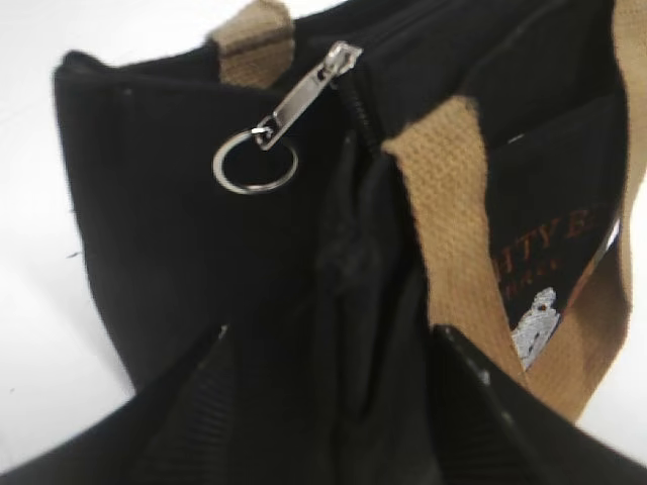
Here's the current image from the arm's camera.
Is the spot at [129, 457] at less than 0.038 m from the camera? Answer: no
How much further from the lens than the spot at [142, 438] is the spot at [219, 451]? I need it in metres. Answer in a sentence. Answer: That's about 0.031 m.
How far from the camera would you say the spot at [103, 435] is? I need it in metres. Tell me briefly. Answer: 0.072 m or so.
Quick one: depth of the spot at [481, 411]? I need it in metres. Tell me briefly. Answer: About 0.084 m.
